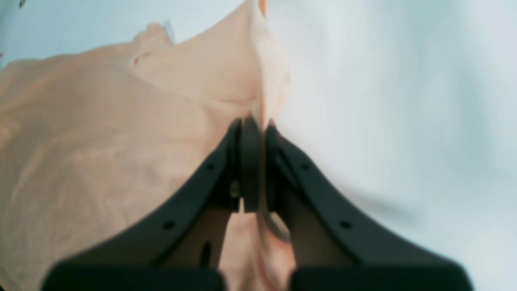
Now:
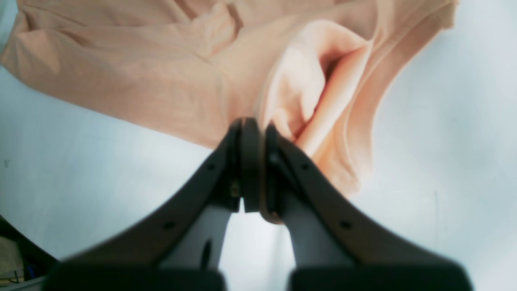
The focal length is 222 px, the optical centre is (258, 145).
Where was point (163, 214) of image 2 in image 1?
on the gripper
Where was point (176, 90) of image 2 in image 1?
hidden
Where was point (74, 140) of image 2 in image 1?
hidden
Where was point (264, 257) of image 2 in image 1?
out of view
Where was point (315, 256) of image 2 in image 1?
on the gripper
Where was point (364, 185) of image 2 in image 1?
out of view
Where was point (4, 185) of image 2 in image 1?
out of view
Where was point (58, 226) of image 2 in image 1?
out of view
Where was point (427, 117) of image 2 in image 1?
out of view
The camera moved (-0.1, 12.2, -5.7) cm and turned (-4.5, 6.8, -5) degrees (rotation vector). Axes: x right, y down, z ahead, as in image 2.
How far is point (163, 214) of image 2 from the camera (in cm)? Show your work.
Same point in image 1: it moves with the camera, so can't triangulate
Depth ~ 6.2 cm
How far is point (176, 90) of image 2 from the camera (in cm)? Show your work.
Same point in image 1: hidden, so can't triangulate
Depth ~ 23.5 cm
